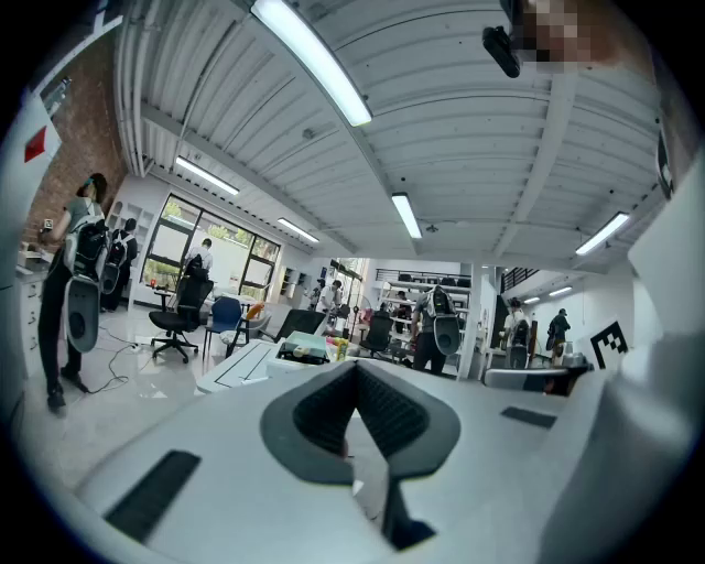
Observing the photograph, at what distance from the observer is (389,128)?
1298 mm

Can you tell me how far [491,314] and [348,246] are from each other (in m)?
4.902

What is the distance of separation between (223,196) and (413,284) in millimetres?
4834

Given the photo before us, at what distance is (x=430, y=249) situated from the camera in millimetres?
3830

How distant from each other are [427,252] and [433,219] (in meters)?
1.347

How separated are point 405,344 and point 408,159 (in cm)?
259.7

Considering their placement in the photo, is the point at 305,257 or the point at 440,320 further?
the point at 305,257

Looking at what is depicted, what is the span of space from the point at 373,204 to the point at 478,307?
2949 millimetres

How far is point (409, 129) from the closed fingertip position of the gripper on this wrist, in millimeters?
1990

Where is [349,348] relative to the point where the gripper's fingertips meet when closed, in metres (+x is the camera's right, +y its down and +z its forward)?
(-0.072, 1.271, 2.945)

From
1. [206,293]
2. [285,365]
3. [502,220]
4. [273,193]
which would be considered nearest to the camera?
[285,365]

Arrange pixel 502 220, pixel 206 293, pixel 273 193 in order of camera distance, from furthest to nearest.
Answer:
pixel 273 193
pixel 502 220
pixel 206 293

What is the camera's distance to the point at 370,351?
3066 mm

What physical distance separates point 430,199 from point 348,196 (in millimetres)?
1312

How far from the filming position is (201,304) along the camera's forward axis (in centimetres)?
159.1

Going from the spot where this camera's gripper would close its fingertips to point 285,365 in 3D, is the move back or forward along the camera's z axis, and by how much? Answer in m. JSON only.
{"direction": "forward", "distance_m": 0.392}

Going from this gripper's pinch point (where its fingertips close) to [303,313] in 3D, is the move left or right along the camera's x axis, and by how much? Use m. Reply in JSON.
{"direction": "left", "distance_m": 0.487}

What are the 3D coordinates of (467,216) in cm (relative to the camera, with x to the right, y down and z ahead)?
(185.6, -103.4, 228.3)

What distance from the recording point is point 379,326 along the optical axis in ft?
10.822

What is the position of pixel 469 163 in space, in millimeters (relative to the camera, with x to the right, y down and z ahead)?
(1297, -1298, 1390)

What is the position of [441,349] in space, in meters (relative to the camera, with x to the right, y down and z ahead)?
(1.006, 0.799, 1.686)

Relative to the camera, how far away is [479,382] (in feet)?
8.109

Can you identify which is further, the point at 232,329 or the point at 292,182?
the point at 292,182

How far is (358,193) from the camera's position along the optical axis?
2498 mm

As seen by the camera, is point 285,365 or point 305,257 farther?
point 305,257

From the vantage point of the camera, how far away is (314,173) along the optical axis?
2197mm

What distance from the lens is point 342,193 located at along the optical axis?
2566 millimetres
